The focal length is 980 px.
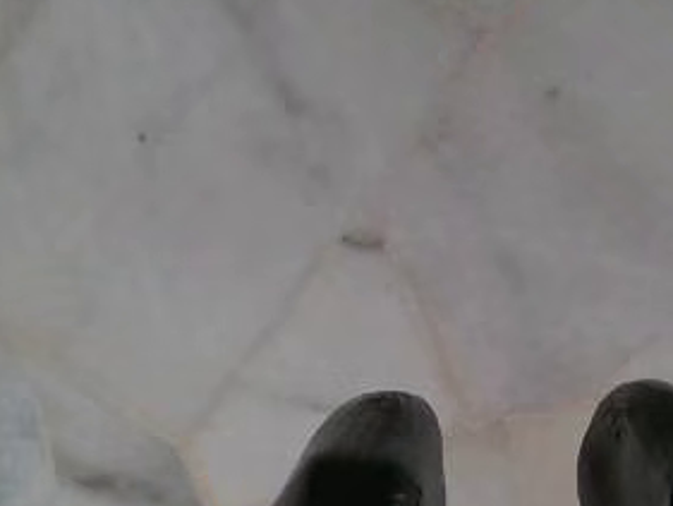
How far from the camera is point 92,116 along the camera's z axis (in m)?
0.851

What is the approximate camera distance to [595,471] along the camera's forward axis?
0.092 m

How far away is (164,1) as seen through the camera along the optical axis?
872mm

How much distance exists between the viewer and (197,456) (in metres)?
0.729

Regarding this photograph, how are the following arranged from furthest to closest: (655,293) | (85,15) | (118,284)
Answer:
(85,15) → (118,284) → (655,293)

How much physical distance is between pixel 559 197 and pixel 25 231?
428 millimetres

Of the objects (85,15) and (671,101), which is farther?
(85,15)

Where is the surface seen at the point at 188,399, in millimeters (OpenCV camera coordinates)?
(-111, 111, 744)

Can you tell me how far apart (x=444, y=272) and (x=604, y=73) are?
20.1 cm

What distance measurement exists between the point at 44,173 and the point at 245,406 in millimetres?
269

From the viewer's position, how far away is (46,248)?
81.5 cm

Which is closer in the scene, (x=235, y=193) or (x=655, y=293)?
(x=655, y=293)

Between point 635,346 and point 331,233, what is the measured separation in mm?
244

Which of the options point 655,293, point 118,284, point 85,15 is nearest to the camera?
point 655,293

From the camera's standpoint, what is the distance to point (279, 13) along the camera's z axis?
83.9 centimetres

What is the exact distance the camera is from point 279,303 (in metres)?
0.752

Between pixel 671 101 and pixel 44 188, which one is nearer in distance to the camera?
pixel 671 101

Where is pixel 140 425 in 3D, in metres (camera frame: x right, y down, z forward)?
(-0.147, 0.131, 0.746)

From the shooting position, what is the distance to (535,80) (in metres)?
0.768

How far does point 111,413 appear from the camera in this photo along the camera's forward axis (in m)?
0.753

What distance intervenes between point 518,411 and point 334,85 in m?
0.300

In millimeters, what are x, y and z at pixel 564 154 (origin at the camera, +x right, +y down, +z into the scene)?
(173, -74, 743)

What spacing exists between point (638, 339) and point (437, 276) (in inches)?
6.12
